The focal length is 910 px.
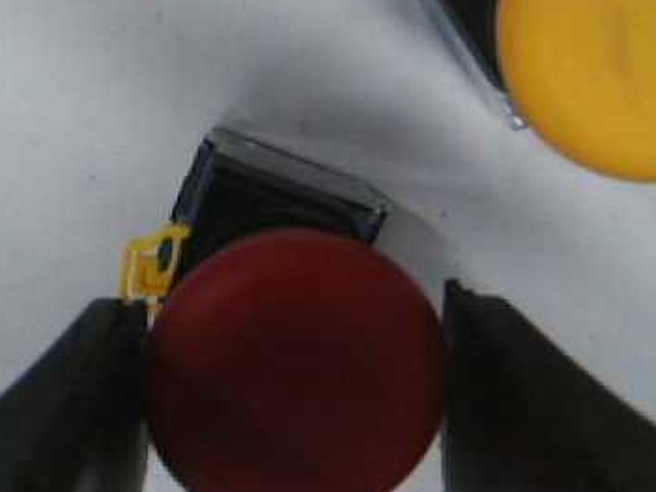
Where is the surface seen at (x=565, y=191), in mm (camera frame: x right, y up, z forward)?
(48, 11, 189)

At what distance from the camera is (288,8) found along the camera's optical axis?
175 millimetres

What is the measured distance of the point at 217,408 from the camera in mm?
113

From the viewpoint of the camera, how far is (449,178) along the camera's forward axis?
0.186 metres

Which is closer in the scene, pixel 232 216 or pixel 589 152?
pixel 589 152

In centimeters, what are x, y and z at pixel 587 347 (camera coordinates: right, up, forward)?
(5.4, -2.1, 19.9)

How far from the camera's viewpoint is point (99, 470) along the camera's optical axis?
0.319 ft

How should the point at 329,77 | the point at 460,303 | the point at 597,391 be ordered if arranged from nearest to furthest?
the point at 597,391 → the point at 460,303 → the point at 329,77

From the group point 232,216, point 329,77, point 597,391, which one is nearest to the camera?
point 597,391

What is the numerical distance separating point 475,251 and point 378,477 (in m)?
0.083

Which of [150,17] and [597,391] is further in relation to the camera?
[150,17]

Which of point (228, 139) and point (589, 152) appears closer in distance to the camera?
point (589, 152)

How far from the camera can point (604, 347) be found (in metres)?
0.199

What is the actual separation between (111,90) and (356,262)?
0.084 m

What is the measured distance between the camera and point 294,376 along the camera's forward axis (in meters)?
0.113

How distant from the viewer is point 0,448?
83 millimetres

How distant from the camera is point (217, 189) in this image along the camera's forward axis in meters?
0.154

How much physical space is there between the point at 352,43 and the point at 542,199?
50 millimetres

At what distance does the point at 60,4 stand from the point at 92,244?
0.158 ft

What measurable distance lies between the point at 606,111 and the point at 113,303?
2.61 inches

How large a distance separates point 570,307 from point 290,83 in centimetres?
7.5

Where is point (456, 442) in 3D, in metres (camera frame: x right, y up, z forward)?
(0.017, -0.025, 0.123)

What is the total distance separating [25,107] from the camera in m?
0.177
